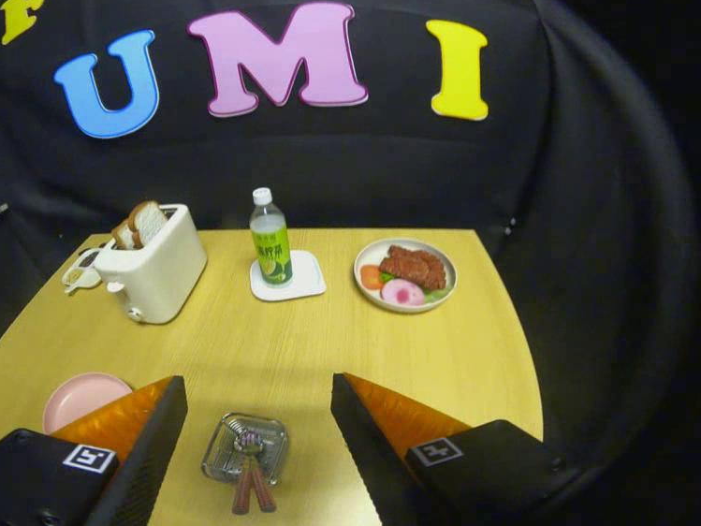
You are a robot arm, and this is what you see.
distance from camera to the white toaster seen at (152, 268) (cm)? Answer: 41.0
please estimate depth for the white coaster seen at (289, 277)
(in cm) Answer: 55.8
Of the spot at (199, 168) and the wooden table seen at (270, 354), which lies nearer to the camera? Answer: wooden table seen at (270, 354)
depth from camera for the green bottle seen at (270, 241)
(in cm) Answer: 48.5
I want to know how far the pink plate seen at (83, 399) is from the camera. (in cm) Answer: 30.5
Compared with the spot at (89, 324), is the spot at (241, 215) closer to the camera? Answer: no
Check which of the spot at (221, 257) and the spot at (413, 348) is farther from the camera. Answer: spot at (221, 257)
